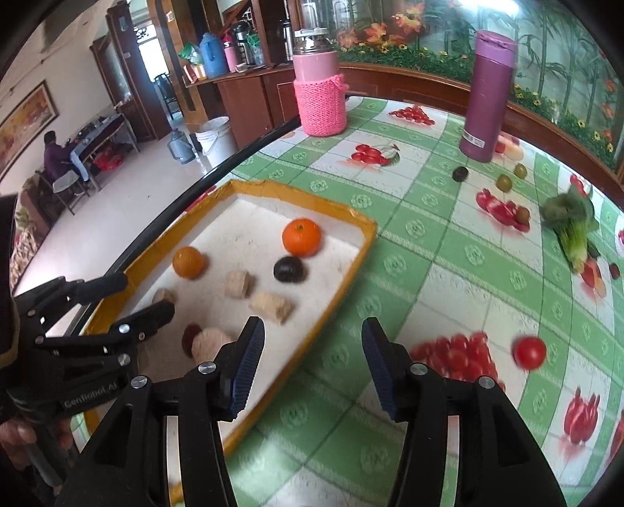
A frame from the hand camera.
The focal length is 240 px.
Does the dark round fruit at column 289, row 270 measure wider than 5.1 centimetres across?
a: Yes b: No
b: No
